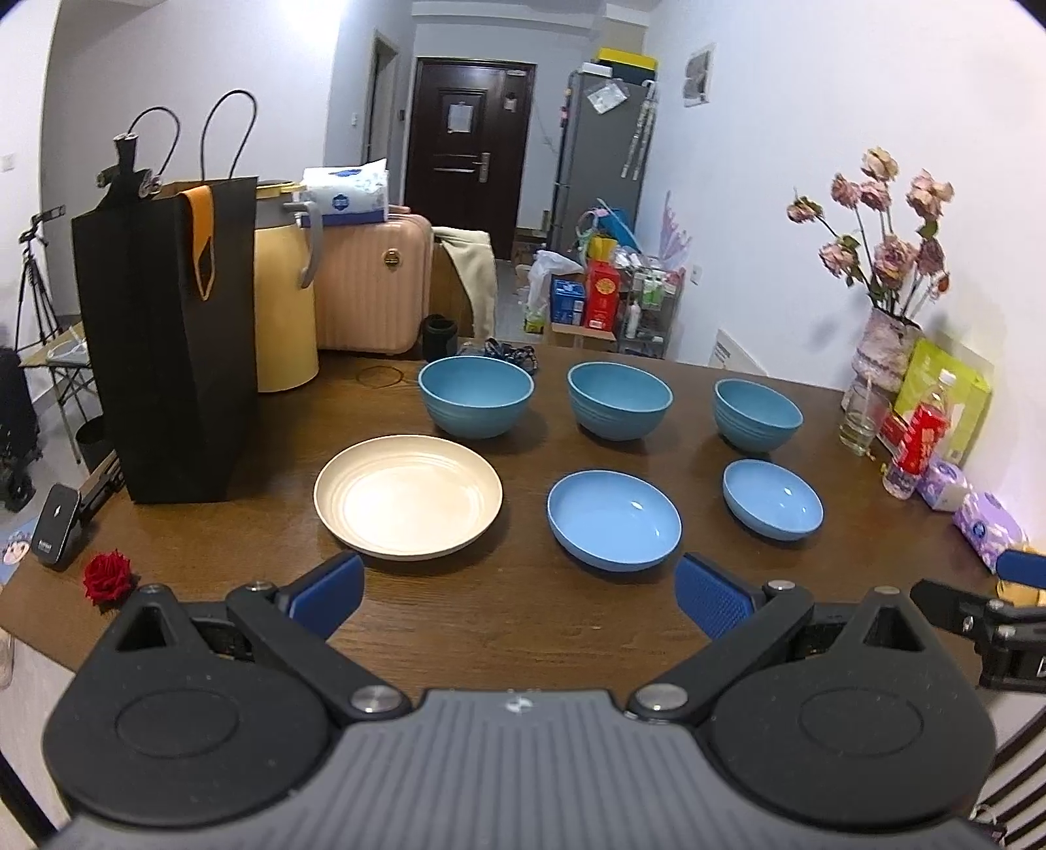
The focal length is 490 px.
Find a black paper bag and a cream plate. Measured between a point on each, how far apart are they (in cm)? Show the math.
Black paper bag: at (169, 340), depth: about 36.8 cm
Cream plate: at (408, 495), depth: about 52.6 cm
Offset in the image plane: about 26.1 cm
Depth offset = 52.6 - 36.8 = 15.8 cm
Straight-line distance = sqrt(offset in the image plane^2 + depth offset^2) = sqrt(26.1^2 + 15.8^2) = 30.5 cm
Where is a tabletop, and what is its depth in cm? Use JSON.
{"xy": [523, 628], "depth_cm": 40.9}
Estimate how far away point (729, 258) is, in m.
1.789
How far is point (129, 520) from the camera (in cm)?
42.1
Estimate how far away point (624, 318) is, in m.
2.423
